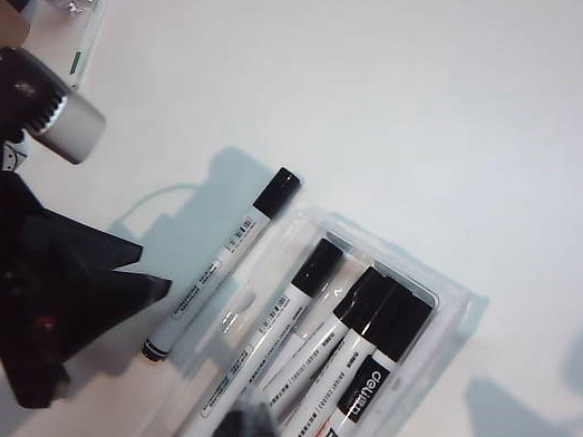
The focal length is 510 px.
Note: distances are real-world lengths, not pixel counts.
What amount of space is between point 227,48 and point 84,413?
291 mm

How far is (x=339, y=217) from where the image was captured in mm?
300

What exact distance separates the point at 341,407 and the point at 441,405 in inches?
1.80

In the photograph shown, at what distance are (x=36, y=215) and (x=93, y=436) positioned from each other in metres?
0.15

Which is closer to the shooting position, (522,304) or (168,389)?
(522,304)

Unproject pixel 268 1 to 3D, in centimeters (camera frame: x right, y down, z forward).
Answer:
(-1.9, -17.8, 41.7)

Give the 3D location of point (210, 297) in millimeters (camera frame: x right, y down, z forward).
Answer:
(-51, 50, 321)

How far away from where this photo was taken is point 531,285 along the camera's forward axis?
23.5cm

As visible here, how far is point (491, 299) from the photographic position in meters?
0.24

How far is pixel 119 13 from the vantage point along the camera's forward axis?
20.74 inches

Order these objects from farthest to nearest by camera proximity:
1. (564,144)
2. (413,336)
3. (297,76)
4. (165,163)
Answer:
(165,163) > (297,76) > (564,144) > (413,336)

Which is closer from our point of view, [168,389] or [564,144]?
[564,144]

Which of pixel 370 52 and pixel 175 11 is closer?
pixel 370 52

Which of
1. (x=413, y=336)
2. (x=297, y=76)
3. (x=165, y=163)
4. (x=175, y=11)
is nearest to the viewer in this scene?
(x=413, y=336)

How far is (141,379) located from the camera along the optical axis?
1.056 ft

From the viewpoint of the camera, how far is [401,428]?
23.7 cm

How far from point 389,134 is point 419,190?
45mm

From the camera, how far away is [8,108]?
0.623 feet

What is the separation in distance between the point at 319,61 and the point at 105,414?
0.902 feet

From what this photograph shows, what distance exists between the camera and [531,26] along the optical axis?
0.950 ft

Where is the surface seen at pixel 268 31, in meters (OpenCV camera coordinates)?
(-0.018, -0.148, 0.402)

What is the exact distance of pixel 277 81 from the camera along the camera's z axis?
1.223ft

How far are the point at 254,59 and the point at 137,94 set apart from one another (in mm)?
123
